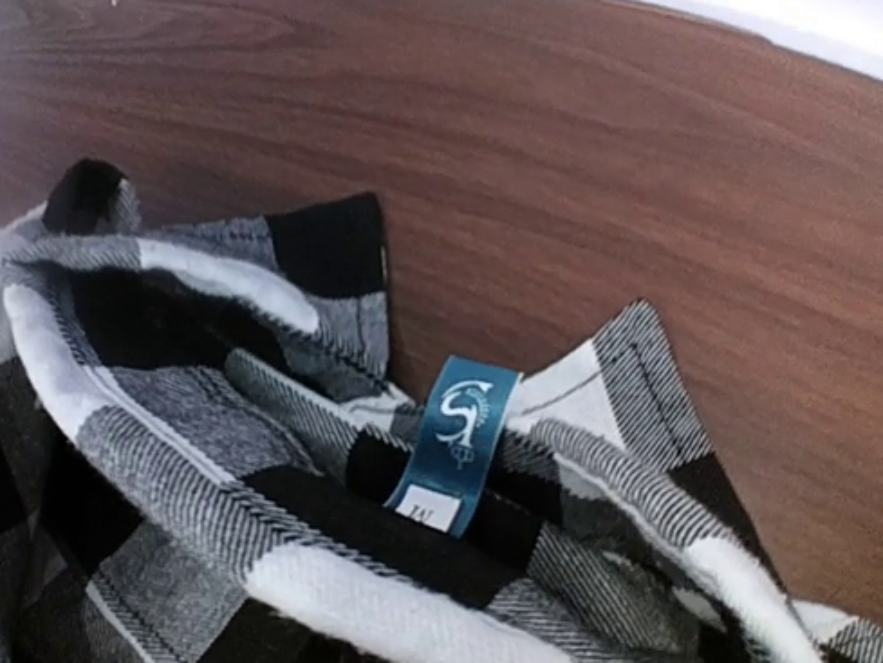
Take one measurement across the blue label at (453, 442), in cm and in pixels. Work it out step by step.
True size ≈ 1.6 cm
Endpoints: (420, 429), (494, 458)
Size in the image = √((494 - 420)² + (458 - 429)²) = 79 px
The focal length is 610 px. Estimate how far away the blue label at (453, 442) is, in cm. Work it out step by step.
Depth = focal length · true size / size in the image = 610 · 1.6 / 79 = 12.4 cm
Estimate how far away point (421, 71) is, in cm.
19.3
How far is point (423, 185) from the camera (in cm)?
16.8
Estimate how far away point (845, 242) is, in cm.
12.5
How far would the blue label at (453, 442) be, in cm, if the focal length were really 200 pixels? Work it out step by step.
Depth = focal length · true size / size in the image = 200 · 1.6 / 79 = 4.1 cm
